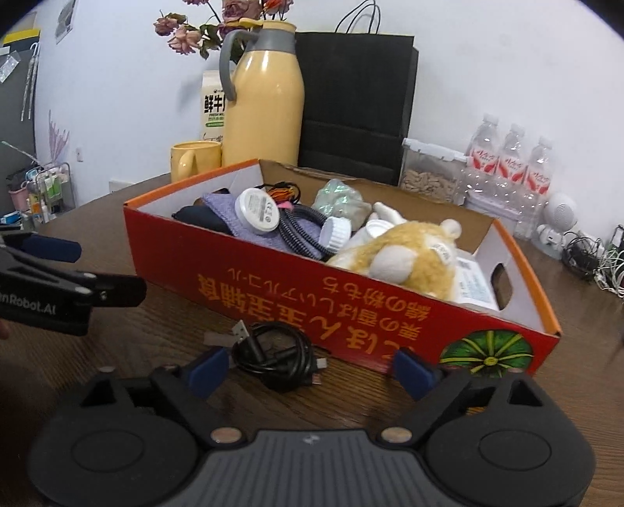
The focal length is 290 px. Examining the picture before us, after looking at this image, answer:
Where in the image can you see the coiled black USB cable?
[275,361]

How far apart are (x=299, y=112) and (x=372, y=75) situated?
0.501 feet

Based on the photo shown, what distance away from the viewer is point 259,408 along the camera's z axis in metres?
0.153

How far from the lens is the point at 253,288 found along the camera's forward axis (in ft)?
0.591

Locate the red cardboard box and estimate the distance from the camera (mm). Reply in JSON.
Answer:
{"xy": [351, 308], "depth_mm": 160}

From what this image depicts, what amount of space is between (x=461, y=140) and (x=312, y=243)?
1.563ft

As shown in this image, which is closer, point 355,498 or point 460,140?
point 355,498

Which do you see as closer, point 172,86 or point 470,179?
point 470,179

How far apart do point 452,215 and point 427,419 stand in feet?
1.025

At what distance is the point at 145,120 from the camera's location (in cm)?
80.6

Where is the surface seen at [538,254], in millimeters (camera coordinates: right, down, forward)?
(437, -53, 438)

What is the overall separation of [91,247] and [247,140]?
0.949 ft

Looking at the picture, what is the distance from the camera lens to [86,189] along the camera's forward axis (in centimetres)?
118.1

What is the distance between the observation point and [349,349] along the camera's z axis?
0.179m

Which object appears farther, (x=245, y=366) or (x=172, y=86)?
(x=172, y=86)

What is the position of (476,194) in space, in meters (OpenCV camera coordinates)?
(0.300, -0.160, 0.454)

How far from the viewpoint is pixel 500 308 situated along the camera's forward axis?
212 millimetres

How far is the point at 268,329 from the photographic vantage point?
0.185m

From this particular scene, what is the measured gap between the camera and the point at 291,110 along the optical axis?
1.371 ft
